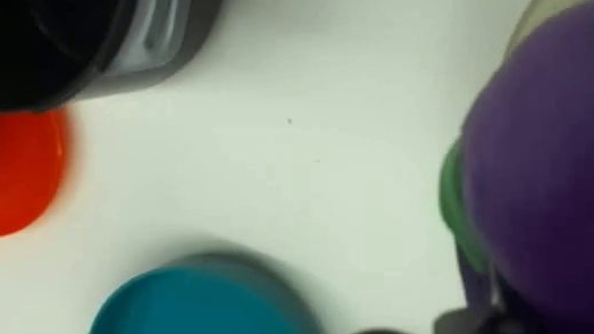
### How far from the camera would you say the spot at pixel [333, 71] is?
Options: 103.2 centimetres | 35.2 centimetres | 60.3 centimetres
35.2 centimetres

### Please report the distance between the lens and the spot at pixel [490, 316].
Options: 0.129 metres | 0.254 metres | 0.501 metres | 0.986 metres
0.129 metres

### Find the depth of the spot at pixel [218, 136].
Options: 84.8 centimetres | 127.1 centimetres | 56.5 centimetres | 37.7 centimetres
37.7 centimetres

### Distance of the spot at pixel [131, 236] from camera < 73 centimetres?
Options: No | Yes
Yes

